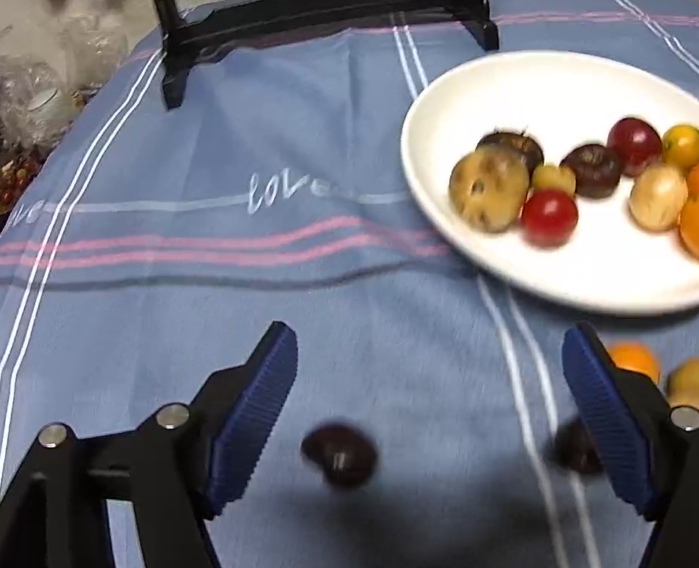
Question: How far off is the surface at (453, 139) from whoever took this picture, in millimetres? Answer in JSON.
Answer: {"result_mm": 291}

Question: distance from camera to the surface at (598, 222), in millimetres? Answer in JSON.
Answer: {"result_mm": 239}

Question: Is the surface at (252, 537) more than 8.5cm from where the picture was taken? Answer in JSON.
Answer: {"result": true}

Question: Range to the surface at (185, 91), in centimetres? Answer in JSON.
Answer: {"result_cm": 41.5}

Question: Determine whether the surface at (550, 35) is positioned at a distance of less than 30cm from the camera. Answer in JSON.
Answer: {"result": false}

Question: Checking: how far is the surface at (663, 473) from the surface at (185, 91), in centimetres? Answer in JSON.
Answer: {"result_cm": 47.9}

